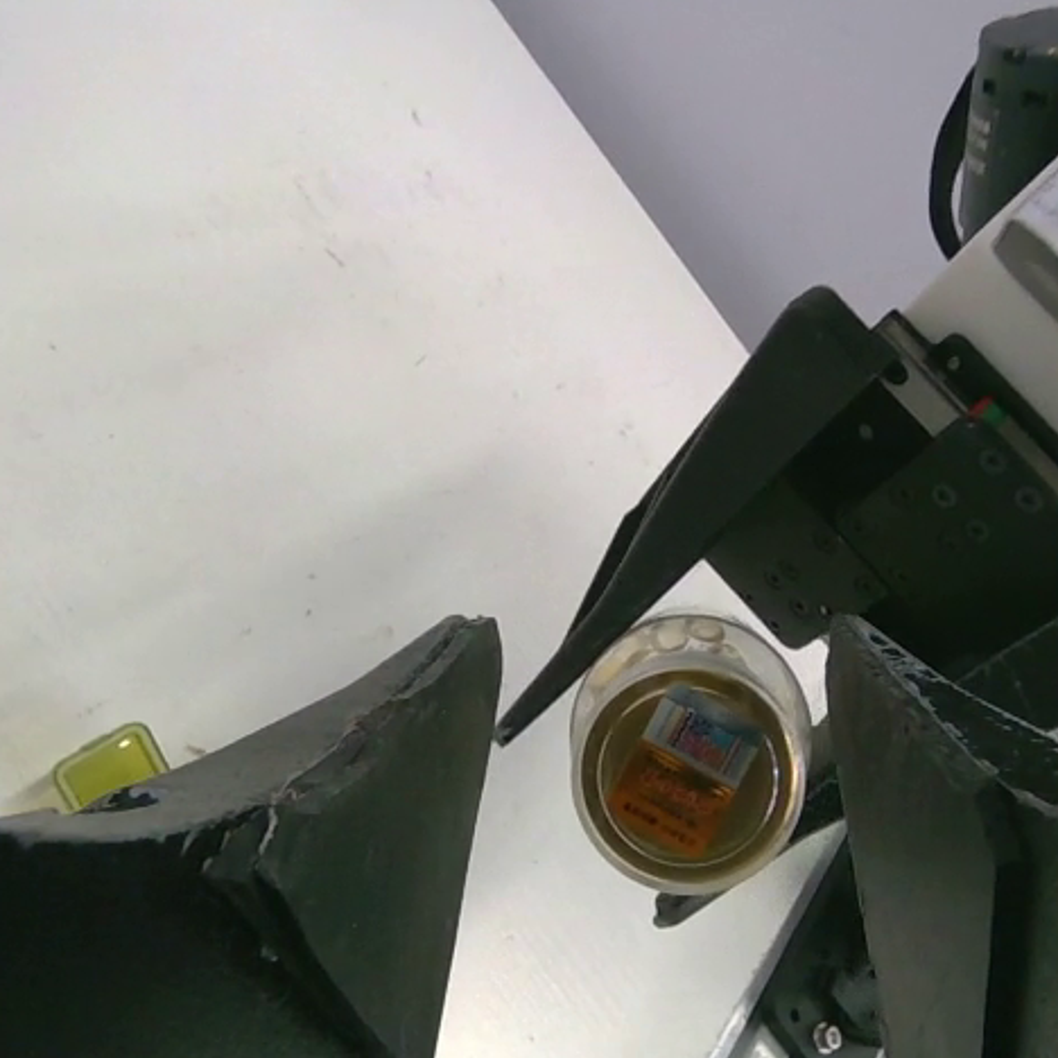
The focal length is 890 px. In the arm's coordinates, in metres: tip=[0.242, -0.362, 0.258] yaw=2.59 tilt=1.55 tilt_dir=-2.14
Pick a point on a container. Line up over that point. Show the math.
Container: at (690, 715)
Where the gripper would land: (215, 914)
Gap right in the picture ≈ 0.009 m
Gap up in the picture ≈ -0.011 m (measured in the arm's xy plane; from this camera angle, the point appears above the landing spot)
Picture right, in the arm's axes = (cos(yaw), sin(yaw)) = (cos(2.59), sin(2.59)) = (-0.852, 0.524)
Picture up, in the arm's axes = (-sin(yaw), cos(yaw)) = (-0.524, -0.852)
Move = gap right × picture right + gap up × picture up = 0.009 × (-0.852, 0.524) + (-0.011) × (-0.524, -0.852) = (-0.002, 0.014) m
Goal = tip + move = (0.242, -0.362) + (-0.002, 0.014) = (0.240, -0.348) m
Distance to move = √((-0.002)² + 0.014²) = 0.014 m
Lined up already (within 0.02 m)? 0.014 < 0.02, so yes
